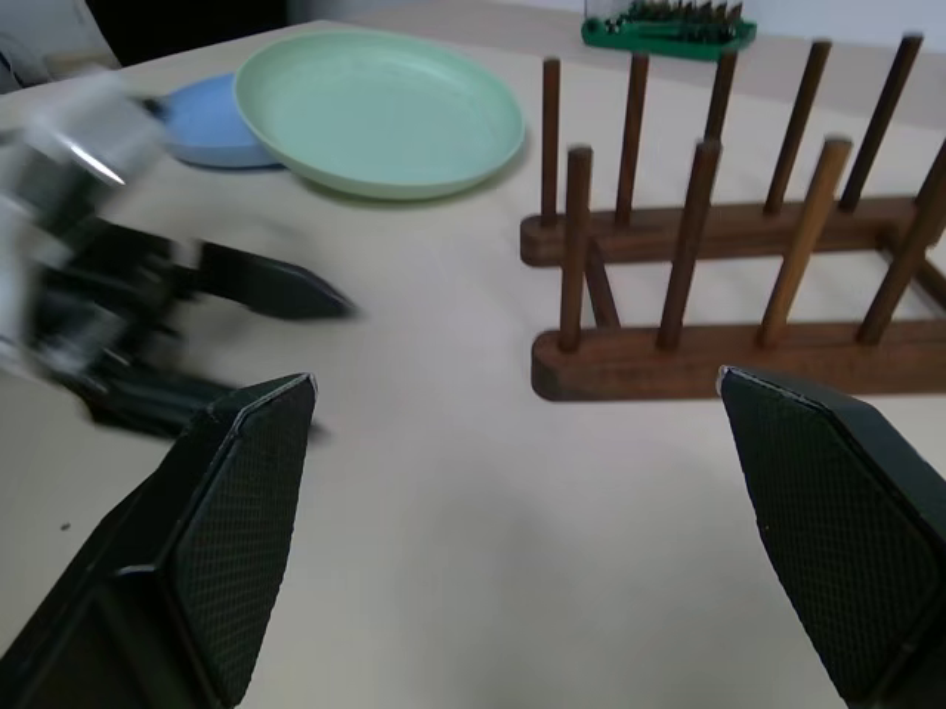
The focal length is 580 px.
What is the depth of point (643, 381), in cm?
21.8
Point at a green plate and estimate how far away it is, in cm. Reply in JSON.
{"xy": [373, 114], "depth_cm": 42.9}
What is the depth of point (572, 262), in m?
0.196
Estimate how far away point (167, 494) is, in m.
0.063
